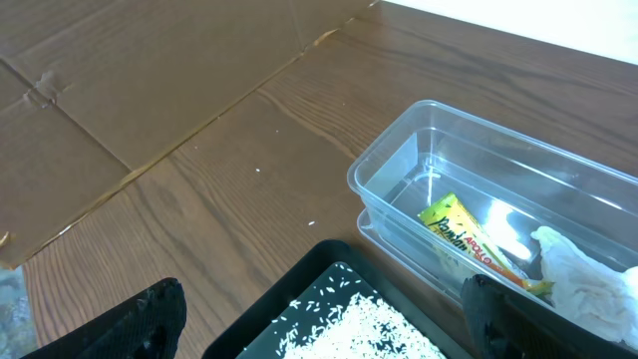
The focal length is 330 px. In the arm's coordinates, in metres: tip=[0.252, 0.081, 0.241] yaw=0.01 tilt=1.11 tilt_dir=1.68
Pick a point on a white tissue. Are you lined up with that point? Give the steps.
White tissue: pixel (594, 292)
Going straight down, the gripper lands: below the picture
Gap right in the picture ≈ 0.191 m
Gap up in the picture ≈ 0.056 m
Picture right, in the arm's axes = (cos(yaw), sin(yaw)) = (cos(0.01), sin(0.01)) = (1.000, 0.010)
Picture up, in the arm's axes = (-sin(yaw), cos(yaw)) = (-0.010, 1.000)
Move = gap right · picture right + gap up · picture up = 0.191 · (1.000, 0.010) + 0.056 · (-0.010, 1.000) = (0.190, 0.058) m
Goal = tip + move = (0.252, 0.081) + (0.190, 0.058) = (0.442, 0.139) m
Distance to move = √(0.190² + 0.058²) = 0.199 m
Lined up (within 0.02 m)? 0.199 ≥ 0.02, so no
